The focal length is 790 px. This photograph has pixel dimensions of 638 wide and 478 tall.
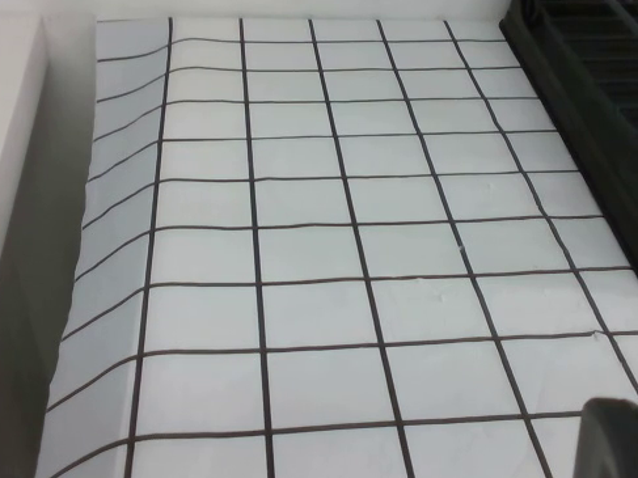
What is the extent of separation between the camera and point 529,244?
0.390 m

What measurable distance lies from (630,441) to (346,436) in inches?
8.12

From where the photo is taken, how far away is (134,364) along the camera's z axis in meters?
0.319

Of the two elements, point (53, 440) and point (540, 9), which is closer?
point (53, 440)

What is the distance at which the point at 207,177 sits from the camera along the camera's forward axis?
1.383 feet

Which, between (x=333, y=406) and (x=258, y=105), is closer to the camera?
(x=333, y=406)

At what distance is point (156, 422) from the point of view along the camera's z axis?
296mm

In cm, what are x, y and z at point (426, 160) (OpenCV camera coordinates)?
(6.0, -4.4, 44.6)

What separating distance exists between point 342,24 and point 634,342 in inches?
13.18

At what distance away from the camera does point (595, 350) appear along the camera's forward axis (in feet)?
1.099

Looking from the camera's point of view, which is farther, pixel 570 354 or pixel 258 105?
pixel 258 105

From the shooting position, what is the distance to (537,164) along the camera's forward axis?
0.446 metres

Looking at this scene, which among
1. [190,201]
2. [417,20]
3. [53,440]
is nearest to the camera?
[53,440]

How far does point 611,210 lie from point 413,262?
0.360ft

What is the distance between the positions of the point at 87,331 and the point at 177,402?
0.058 metres

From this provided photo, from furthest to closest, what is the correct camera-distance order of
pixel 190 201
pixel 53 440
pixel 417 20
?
pixel 417 20 > pixel 190 201 > pixel 53 440

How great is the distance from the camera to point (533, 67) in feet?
1.691

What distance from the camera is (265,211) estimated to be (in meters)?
0.401

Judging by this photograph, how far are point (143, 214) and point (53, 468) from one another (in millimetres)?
145

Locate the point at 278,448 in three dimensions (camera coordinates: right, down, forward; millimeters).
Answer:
(-15, 76, 289)

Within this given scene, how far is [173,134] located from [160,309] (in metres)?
0.143

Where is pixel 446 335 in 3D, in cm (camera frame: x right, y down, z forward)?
(5.4, 4.1, 33.8)

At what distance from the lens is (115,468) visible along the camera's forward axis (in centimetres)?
28.1
